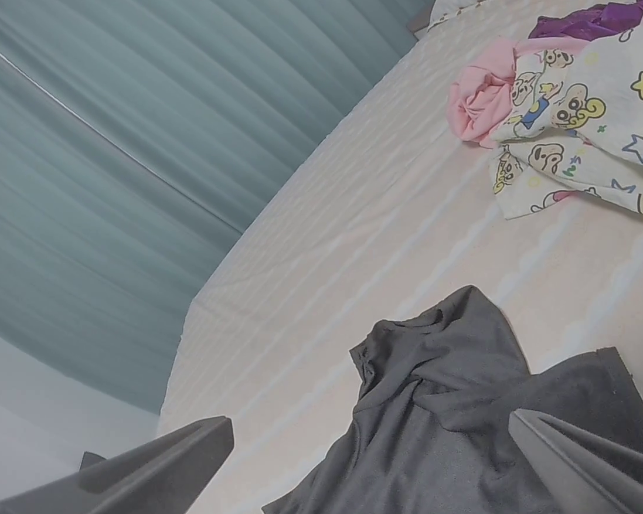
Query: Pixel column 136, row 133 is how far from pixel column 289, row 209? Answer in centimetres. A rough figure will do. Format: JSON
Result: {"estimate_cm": 97}
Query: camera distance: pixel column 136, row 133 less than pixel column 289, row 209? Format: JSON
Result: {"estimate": false}
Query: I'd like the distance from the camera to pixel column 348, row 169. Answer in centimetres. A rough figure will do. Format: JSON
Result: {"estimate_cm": 71}
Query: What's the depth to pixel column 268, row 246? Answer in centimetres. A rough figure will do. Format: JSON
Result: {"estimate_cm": 85}
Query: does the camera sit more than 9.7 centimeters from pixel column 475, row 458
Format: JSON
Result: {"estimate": true}
